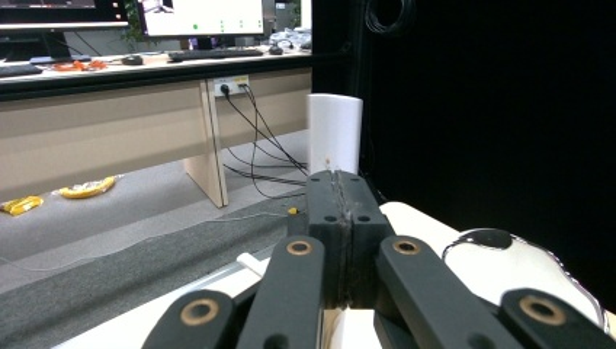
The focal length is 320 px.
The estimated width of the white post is 0.021 m.
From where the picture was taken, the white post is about 0.123 m away.
